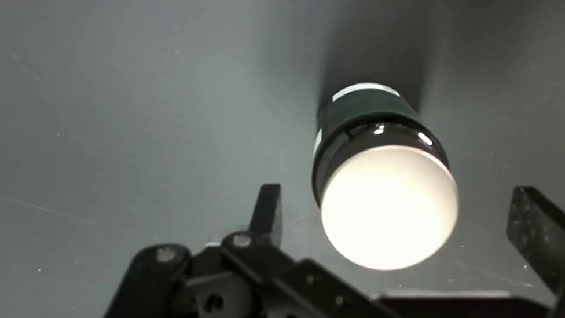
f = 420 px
1. Check whether pixel (459, 4) lies at a greater depth than the bottle at pixel (374, 106).
Yep
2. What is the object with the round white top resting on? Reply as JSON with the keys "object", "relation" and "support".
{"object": "dark container with a round white top", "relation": "on", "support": "grey surface"}
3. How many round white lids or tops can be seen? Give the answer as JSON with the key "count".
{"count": 1}
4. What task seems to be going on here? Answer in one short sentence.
A gripper seems to be reaching to pick something up from a grey surface.
